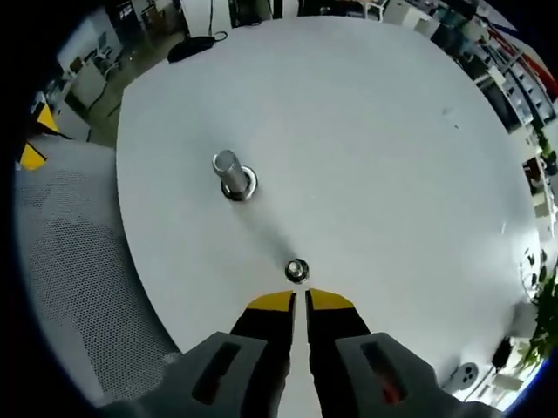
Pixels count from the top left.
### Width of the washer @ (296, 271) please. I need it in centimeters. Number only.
2.3

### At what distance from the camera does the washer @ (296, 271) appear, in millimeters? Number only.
168

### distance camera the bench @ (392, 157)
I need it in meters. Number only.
0.205

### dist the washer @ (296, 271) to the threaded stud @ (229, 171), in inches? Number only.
4.2

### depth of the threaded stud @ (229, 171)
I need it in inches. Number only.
4.9

